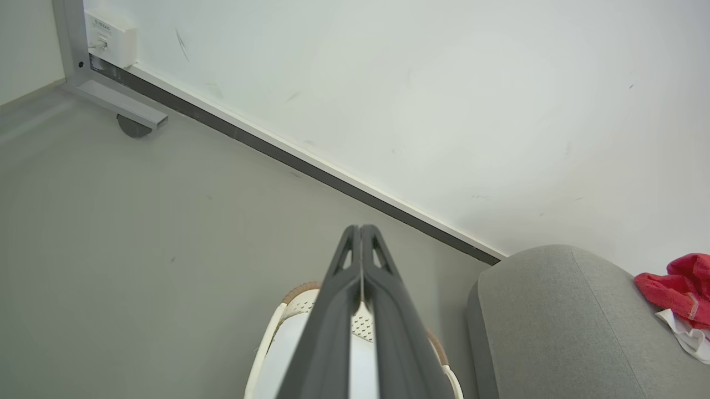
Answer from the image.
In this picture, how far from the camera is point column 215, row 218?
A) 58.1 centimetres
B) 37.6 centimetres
A
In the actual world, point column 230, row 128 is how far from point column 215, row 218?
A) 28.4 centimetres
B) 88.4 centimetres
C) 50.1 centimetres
A
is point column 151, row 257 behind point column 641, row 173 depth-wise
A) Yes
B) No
B
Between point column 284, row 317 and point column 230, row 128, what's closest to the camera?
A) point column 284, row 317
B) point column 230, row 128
A
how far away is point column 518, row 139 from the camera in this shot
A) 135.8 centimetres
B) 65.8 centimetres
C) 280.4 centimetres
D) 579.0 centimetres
B
